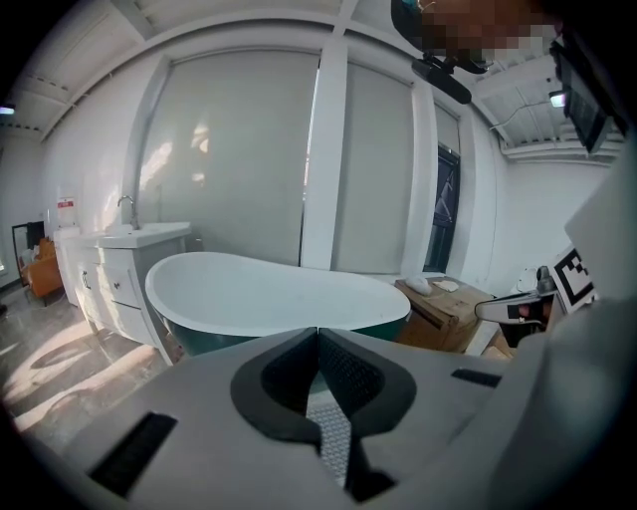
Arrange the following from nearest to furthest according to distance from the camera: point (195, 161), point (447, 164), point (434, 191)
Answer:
point (195, 161), point (434, 191), point (447, 164)

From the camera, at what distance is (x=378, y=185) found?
1.180 m

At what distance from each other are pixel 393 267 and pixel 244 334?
1.434m

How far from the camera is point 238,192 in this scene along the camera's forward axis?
99.0 centimetres

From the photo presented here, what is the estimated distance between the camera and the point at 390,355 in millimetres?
66

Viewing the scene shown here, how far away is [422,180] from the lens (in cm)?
112.1

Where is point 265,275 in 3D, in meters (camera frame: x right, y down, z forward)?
(-0.339, 0.138, 0.943)

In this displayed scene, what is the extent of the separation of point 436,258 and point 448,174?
1091 millimetres

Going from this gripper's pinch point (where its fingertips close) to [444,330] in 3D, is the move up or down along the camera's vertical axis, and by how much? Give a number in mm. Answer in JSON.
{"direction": "down", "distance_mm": 311}

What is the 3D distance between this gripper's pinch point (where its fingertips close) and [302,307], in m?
0.921

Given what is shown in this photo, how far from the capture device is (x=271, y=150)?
95.4 centimetres

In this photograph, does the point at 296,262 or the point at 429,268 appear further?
the point at 429,268

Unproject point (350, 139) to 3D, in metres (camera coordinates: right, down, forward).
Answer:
(0.271, -0.932, 1.043)

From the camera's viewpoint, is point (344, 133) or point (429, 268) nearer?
point (344, 133)

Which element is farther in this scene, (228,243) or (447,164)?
(447,164)

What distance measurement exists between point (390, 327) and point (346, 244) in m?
0.803

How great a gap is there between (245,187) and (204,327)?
98.6cm

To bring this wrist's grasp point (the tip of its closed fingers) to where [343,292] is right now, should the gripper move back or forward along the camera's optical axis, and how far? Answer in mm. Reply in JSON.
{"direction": "forward", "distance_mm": 906}

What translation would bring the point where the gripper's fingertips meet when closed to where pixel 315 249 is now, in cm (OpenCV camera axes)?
(-2.6, -8.7, 96.0)

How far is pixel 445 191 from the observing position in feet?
4.793

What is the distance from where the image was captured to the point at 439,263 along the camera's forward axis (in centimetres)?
166.7

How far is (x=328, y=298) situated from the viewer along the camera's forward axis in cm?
100.4

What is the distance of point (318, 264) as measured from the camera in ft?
3.608

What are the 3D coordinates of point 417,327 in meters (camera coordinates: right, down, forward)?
(0.558, 0.409, 0.704)

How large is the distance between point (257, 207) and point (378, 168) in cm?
104.9

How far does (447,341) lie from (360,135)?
1.526 meters

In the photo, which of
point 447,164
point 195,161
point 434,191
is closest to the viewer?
point 195,161
